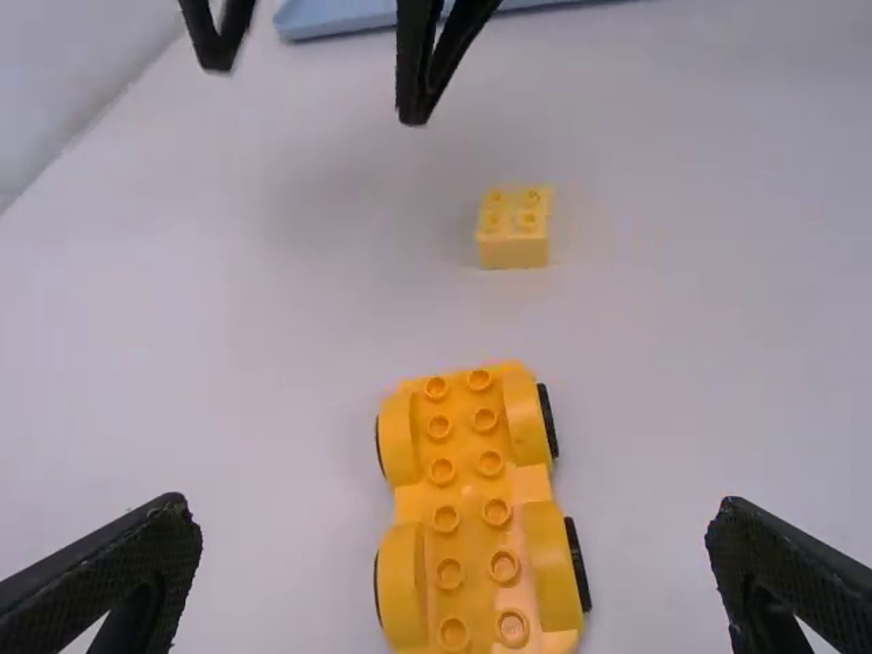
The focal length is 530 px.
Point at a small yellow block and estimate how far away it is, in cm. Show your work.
Location: (515, 211)
Endpoints: (515, 187), (515, 267)
Size in pixels = 267 - 187 = 80 px
True size: about 3.8 cm
Depth = focal length * true size / size in pixels = 530 * 3.8 / 80 = 25.2 cm
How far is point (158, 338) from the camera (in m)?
0.278
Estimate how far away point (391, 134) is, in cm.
34.8
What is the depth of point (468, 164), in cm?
31.0
